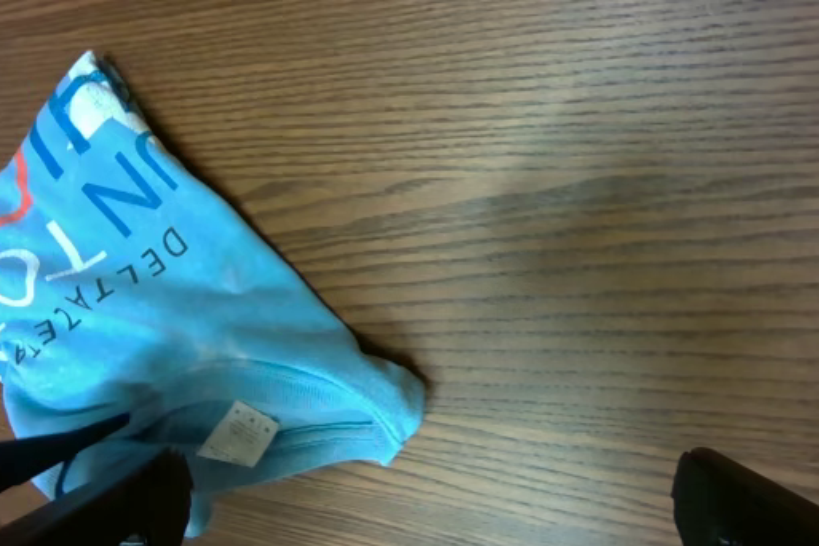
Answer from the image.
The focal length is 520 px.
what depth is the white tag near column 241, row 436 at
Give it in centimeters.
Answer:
Estimated at 27.4 centimeters.
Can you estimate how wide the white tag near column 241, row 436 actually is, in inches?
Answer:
Best guess: 1.1 inches.
